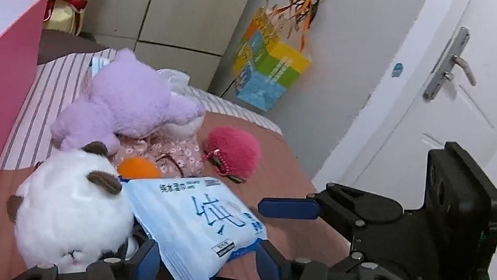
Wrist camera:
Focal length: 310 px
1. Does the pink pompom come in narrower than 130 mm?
yes
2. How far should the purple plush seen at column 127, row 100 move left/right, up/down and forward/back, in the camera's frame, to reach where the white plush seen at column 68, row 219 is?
8 mm left; 80 mm down; 88 mm back
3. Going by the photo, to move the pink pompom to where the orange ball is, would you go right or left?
left
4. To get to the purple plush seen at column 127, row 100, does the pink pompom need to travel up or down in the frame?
up
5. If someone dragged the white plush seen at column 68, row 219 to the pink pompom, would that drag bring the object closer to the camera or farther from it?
farther
